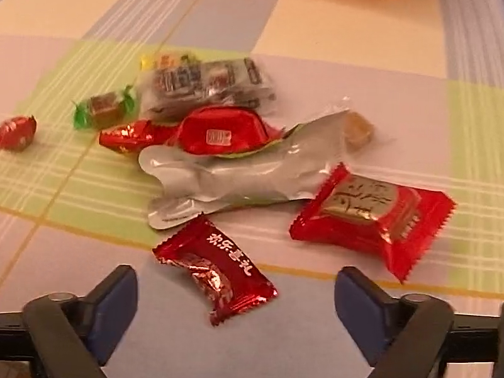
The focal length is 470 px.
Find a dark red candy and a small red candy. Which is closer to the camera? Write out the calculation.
Dark red candy: at (218, 271), depth ~ 20.7 cm
Small red candy: at (13, 133), depth ~ 27.4 cm
Compare the depths: 20.7 < 27.4
Closer: dark red candy
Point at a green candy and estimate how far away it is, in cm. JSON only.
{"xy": [105, 108], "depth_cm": 28.8}
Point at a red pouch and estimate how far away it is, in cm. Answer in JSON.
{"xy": [224, 133], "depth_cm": 25.6}
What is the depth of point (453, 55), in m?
0.336
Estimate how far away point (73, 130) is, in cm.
29.7
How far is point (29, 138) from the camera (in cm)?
28.8
